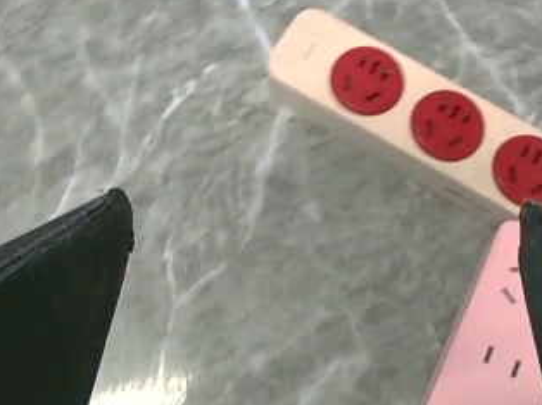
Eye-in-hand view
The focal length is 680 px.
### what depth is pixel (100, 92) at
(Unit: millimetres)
That's 351 millimetres.

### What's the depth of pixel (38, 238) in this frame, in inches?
4.7 inches, roughly.

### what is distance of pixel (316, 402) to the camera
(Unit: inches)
Estimated at 12.1 inches.

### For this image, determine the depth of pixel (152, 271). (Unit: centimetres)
Close to 32.2 centimetres.

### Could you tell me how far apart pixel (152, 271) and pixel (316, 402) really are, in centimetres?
Close to 9.5 centimetres.

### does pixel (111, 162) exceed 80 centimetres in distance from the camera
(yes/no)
no

